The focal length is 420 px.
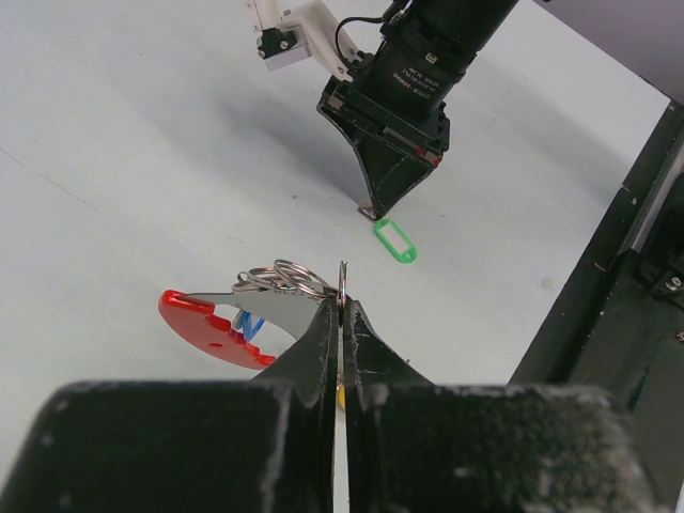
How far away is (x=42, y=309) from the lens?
0.969 ft

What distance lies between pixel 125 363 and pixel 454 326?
26.1cm

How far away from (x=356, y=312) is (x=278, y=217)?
25.3 centimetres

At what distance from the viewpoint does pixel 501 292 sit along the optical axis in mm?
391

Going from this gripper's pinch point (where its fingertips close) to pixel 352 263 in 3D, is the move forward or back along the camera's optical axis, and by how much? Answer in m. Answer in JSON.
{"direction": "forward", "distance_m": 0.216}

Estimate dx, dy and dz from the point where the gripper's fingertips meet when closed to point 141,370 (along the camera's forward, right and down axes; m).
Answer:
(0.144, -0.142, 0.060)

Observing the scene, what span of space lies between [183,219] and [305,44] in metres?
0.17

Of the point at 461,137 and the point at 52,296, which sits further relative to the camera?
the point at 461,137

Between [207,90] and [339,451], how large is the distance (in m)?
0.41

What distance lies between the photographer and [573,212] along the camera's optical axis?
0.46m

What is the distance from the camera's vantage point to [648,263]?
43.4cm

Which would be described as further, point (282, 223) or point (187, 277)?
point (282, 223)

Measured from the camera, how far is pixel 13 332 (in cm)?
28.5

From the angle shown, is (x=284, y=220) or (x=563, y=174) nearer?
(x=284, y=220)

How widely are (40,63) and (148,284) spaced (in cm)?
24.6

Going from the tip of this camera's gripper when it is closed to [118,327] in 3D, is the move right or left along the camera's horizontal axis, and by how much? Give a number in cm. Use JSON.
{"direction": "left", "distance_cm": 16.4}

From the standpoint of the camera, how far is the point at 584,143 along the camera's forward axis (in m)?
0.51

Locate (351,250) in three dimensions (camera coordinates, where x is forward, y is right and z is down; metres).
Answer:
(0.371, 0.005, -0.008)

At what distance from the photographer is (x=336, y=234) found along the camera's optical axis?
37.5cm

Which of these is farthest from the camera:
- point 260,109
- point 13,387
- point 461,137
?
point 461,137

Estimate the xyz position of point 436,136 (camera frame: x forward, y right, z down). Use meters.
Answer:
(0.303, 0.066, -0.090)

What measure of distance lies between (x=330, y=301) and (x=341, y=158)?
292mm

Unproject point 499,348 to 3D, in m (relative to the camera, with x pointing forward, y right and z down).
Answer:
(0.367, 0.136, 0.079)

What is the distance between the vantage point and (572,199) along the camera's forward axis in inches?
18.25

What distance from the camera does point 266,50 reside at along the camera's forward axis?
291 mm

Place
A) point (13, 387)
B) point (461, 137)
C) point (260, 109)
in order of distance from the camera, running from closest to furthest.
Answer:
point (13, 387)
point (260, 109)
point (461, 137)

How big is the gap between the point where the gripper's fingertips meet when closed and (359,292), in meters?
0.21
